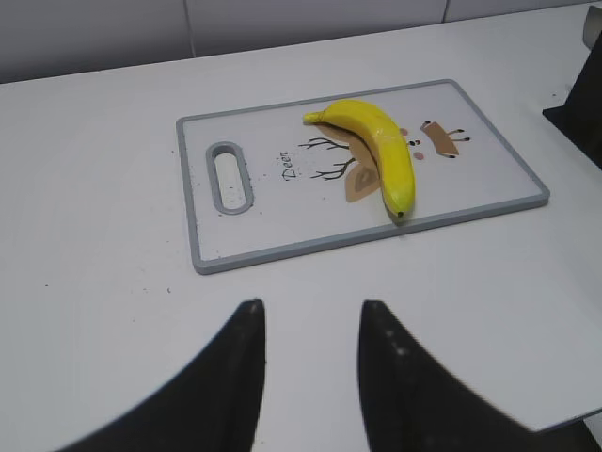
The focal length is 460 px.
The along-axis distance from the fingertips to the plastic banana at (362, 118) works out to 39.7 centimetres.
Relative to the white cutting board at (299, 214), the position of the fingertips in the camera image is lower.
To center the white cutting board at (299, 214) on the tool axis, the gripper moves 0.8 centimetres to the left and 8.4 centimetres down.
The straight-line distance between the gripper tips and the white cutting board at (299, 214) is 32.5 centimetres.
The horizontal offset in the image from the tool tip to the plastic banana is 5.8 centimetres to the right.
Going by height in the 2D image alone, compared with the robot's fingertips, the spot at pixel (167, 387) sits lower.
